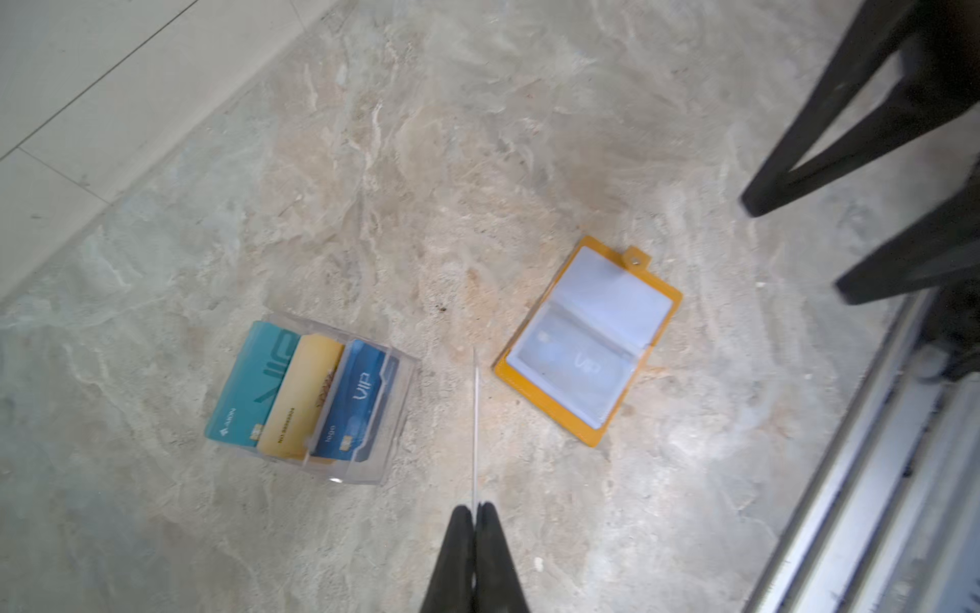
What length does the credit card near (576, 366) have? About 96 mm.
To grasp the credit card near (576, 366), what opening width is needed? roughly 68 mm
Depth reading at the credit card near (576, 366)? Roughly 302 mm from the viewpoint.
